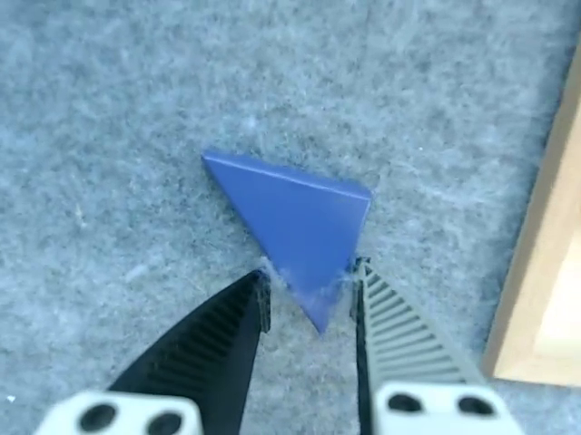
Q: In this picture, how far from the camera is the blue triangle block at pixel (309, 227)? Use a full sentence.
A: Looking through the camera, the blue triangle block at pixel (309, 227) is about 11.0 centimetres away.
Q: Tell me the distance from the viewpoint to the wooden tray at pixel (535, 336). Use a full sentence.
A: Looking through the camera, the wooden tray at pixel (535, 336) is about 12.0 centimetres away.
